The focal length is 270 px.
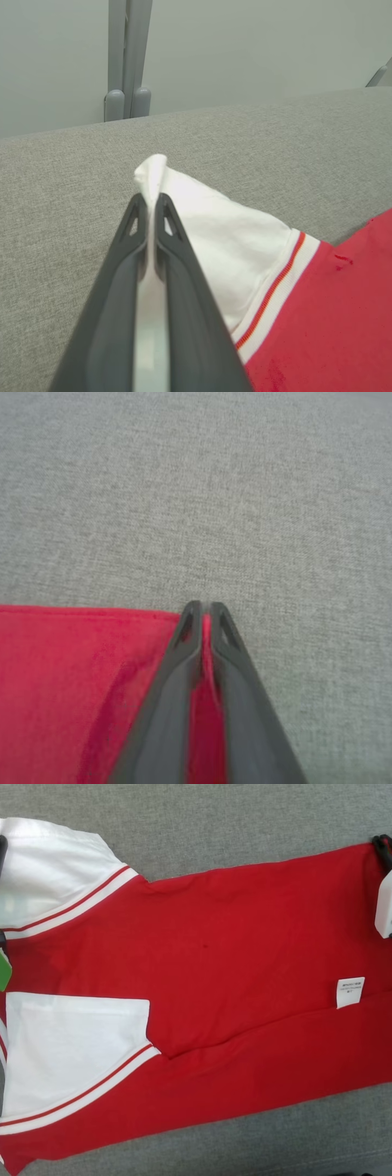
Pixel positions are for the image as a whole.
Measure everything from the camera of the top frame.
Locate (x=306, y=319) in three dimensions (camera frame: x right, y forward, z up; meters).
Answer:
(0.063, 0.167, -0.071)

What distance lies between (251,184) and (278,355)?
5.08 inches

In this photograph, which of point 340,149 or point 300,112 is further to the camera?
point 300,112

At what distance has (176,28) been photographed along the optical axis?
0.497m

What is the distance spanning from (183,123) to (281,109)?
0.142 metres

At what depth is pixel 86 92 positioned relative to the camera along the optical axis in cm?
48.8

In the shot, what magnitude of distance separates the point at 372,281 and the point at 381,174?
13.9 centimetres

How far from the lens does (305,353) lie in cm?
15.5

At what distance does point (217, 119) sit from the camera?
1.006 feet

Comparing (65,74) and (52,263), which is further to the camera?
(65,74)

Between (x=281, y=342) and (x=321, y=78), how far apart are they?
3.034 ft

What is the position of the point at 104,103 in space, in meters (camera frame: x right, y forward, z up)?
(-0.190, 0.527, 0.197)

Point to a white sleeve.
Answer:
(230,239)

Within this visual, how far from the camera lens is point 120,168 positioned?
0.215m

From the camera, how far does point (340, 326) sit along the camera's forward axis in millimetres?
172

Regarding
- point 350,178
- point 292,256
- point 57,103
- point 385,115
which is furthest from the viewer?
point 57,103

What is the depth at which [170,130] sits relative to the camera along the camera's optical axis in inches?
10.67

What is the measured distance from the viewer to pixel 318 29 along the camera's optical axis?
0.710 meters
